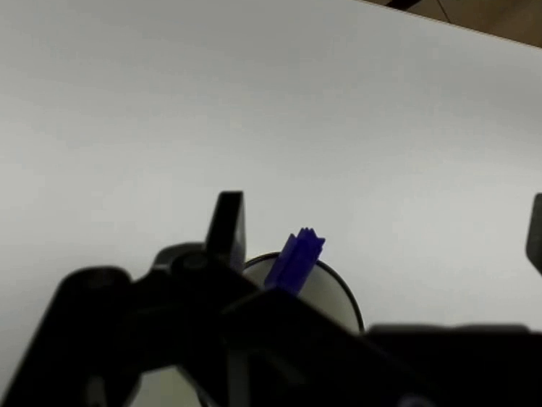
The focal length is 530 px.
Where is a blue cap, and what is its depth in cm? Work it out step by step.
Position in the image: (296, 261)
Edge pixels: (280, 253), (311, 272)
Apparent span = √((311 − 280)² + (272 − 253)²) = 36 px
True span ≈ 1.7 cm
Distance from the camera = focal length × true span / apparent span = 530 × 1.7 / 36 = 25.0 cm
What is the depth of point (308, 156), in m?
0.39
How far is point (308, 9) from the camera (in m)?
0.41
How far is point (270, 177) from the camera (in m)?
0.37
